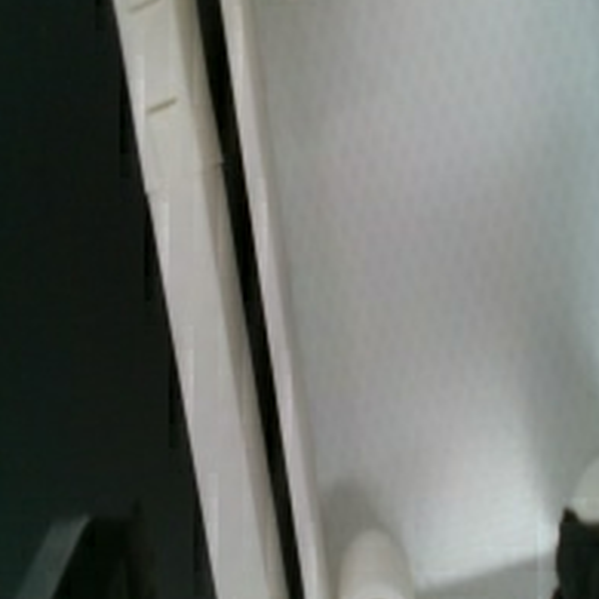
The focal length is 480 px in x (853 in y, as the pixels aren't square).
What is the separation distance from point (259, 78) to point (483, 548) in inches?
5.83

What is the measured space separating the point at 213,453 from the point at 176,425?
0.04 m

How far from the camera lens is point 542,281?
0.639ft

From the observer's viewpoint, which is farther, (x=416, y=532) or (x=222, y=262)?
(x=416, y=532)

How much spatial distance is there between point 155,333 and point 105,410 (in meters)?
0.03

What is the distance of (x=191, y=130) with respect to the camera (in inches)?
6.94

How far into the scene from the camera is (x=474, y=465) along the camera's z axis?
20.6 centimetres

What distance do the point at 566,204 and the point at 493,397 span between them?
5.3cm

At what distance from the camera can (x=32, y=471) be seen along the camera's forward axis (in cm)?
22.7

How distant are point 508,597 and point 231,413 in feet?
0.43

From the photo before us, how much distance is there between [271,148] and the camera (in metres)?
0.20

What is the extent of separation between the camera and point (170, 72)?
0.571 feet

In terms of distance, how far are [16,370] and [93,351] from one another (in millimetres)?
36

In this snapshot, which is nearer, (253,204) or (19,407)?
(253,204)

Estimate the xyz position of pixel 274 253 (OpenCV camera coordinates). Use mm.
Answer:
(-10, -11, 200)

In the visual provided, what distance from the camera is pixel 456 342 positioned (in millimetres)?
201

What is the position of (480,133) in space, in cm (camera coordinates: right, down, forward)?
(7.2, -3.7, 19.0)

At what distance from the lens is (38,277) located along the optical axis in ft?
0.71

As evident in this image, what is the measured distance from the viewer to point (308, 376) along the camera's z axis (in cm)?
20.8

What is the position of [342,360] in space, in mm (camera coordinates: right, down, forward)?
(18, 15, 206)

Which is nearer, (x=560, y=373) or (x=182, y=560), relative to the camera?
(x=560, y=373)
